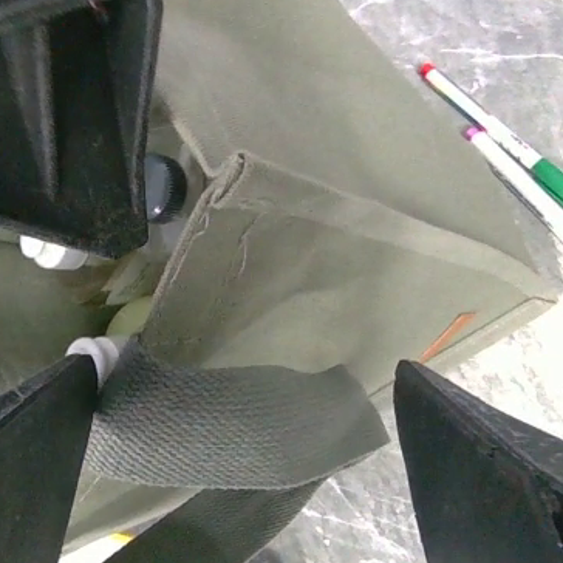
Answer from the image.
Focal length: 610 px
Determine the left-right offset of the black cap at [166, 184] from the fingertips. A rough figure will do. 4 centimetres left or so.
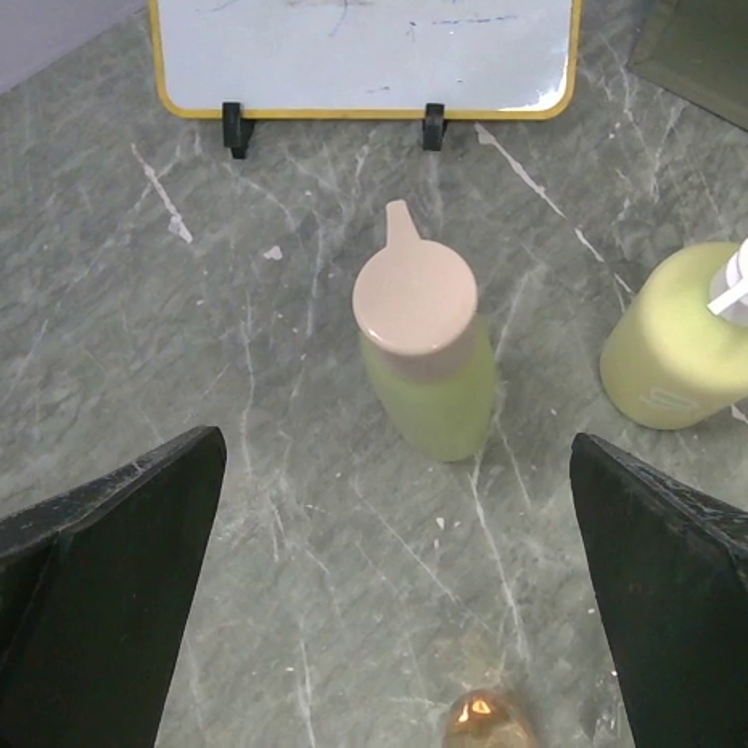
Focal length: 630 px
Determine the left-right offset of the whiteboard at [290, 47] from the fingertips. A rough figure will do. 8 centimetres left or so.
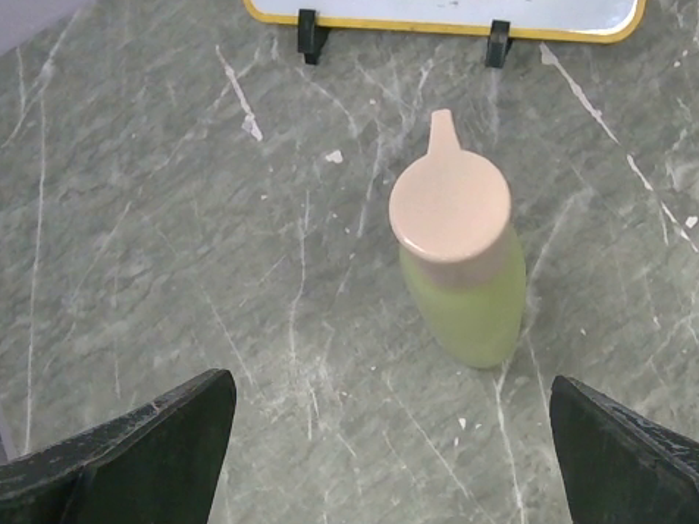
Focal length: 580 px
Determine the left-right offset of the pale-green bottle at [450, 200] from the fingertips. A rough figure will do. 2 centimetres right or so.
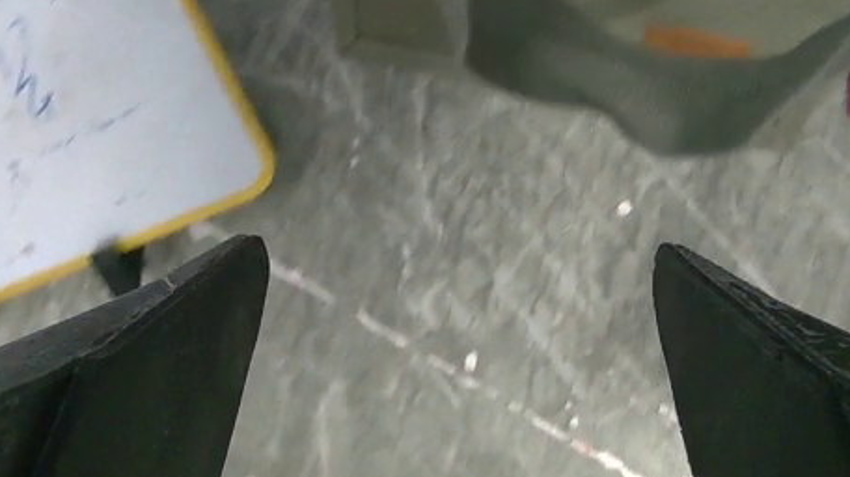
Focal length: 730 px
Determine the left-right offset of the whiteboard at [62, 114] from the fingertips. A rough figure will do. 19 centimetres left or so.
